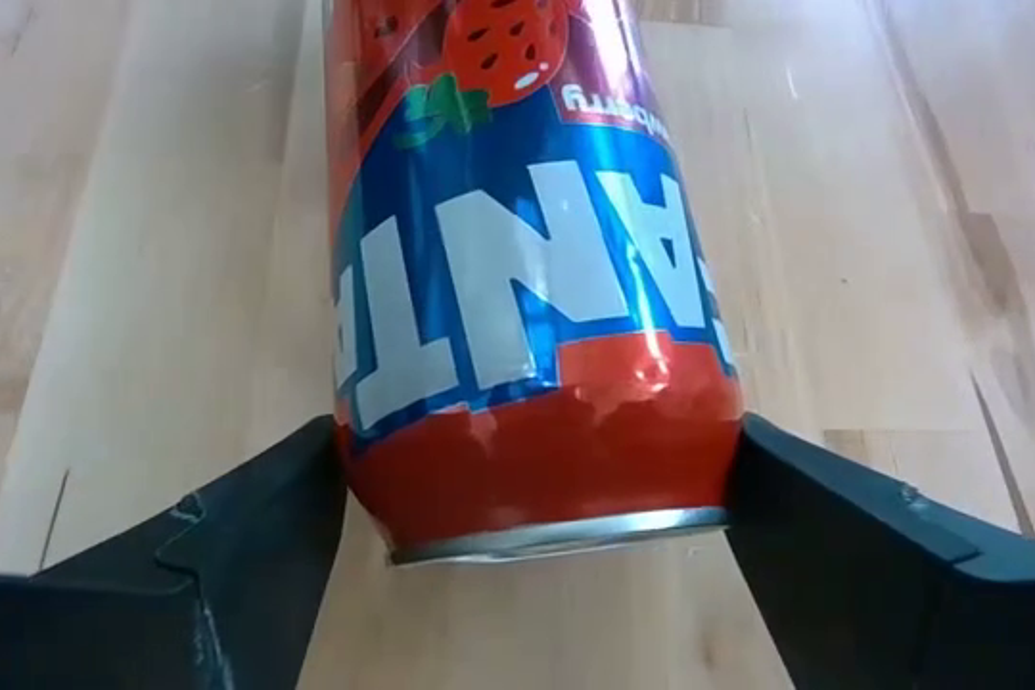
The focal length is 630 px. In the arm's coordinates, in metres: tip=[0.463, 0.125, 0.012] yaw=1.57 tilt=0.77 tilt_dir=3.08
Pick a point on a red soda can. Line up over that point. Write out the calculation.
Red soda can: at (539, 401)
Going straight down, the gripper lands at: (542, 450)
Error right in the image ≈ -0.006 m
Error up in the image ≈ -0.003 m
Image right, in the arm's axes = (cos(yaw), sin(yaw)) = (cos(1.57), sin(1.57)) = (0.001, 1.000)
Image up, in the arm's axes = (-sin(yaw), cos(yaw)) = (-1.000, 0.001)
Move = error right × image right + error up × image up = -0.006 × (0.001, 1.000) + (-0.003) × (-1.000, 0.001) = (0.003, -0.006) m
Target = tip + move = (0.463, 0.125) + (0.003, -0.006) = (0.466, 0.119) m
Distance to move = √(0.003² + (-0.006)²) = 0.007 m
Already lined up (within 0.02 m)? 0.007 < 0.02, so yes
